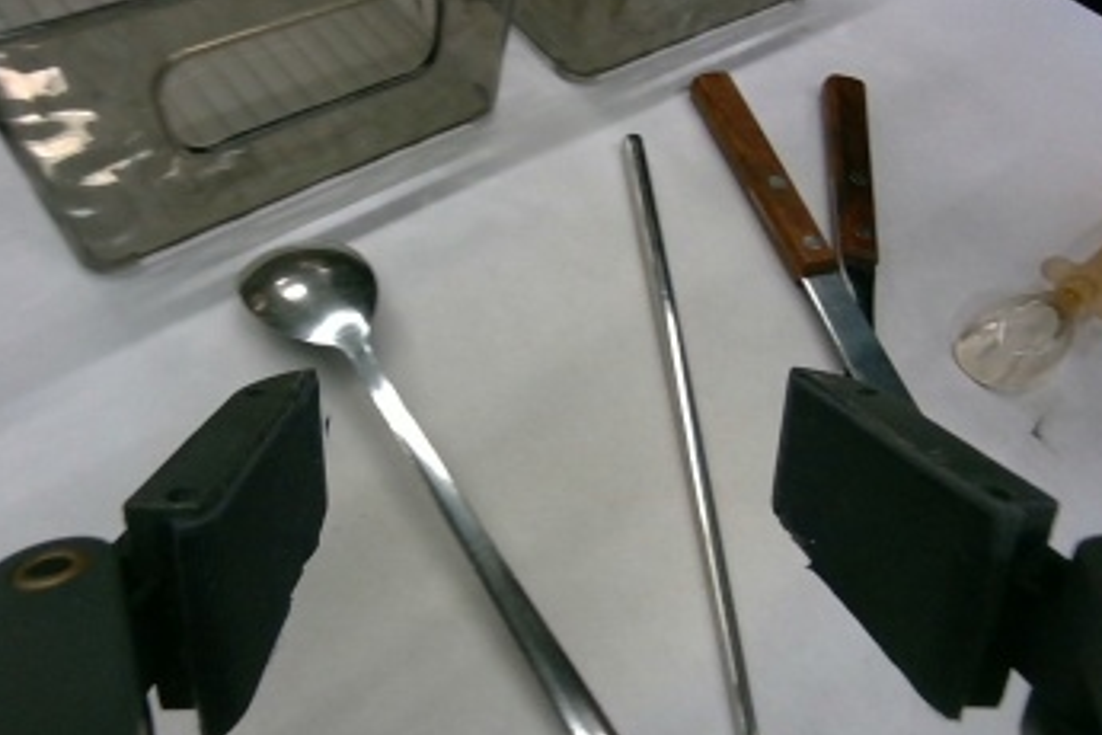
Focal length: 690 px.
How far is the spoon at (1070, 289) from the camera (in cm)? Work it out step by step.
Real size ≈ 2.3 cm
Edges: (1048, 260), (1091, 316)
Size in pixels = √((1091 - 1048)² + (316 - 260)²) = 71 px
Distance from the camera = focal length × real size / size in pixels = 690 × 2.3 / 71 = 22.4 cm
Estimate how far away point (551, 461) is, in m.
0.188
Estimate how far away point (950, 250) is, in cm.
25.2
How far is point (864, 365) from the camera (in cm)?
21.0
